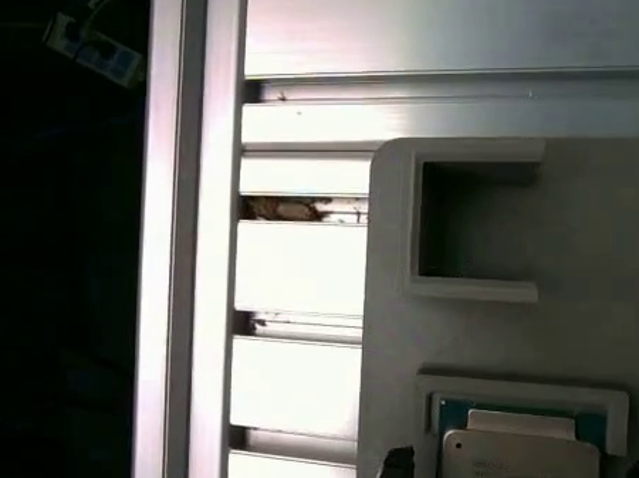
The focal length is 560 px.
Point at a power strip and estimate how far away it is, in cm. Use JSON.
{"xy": [104, 56], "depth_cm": 110.2}
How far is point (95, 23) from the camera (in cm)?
110.5
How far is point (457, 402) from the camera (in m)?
0.161
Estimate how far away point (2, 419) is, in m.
1.175
